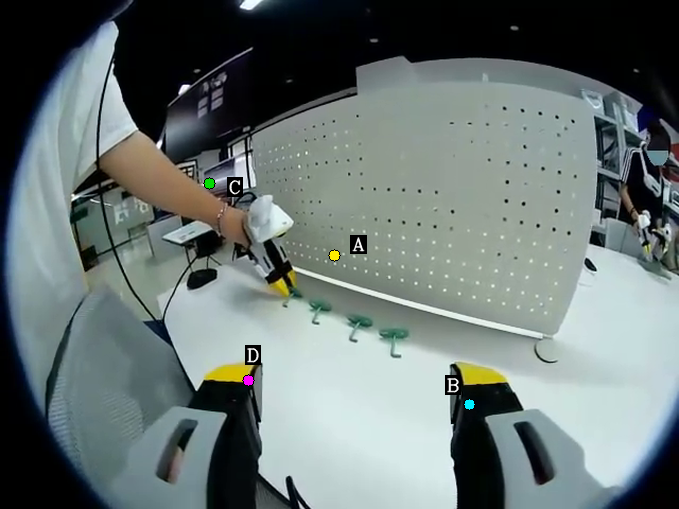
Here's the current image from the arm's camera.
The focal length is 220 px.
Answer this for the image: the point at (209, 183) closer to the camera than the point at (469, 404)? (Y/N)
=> N
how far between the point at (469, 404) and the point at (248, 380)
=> 0.094 meters
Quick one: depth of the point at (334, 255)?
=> 0.468 meters
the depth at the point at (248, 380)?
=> 0.083 meters
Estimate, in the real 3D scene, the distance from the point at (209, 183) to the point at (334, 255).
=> 0.811 meters
